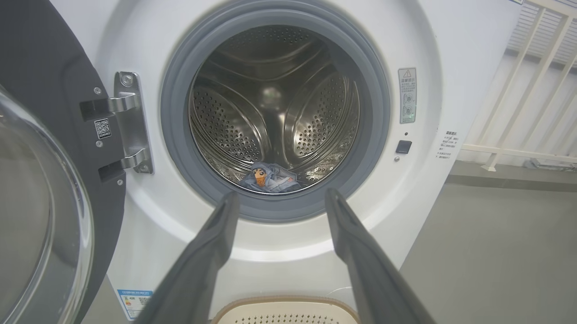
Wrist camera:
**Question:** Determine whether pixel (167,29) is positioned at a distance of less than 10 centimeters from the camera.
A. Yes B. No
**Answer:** B.

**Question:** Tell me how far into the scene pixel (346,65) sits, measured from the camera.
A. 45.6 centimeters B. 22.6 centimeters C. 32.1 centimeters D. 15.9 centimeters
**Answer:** C.

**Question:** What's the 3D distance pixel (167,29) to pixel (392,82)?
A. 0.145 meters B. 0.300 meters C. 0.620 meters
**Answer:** B.

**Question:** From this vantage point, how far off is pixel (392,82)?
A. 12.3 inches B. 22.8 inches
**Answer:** A.

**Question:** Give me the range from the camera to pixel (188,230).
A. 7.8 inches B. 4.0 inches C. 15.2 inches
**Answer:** C.

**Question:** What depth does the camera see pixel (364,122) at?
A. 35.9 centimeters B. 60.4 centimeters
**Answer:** A.

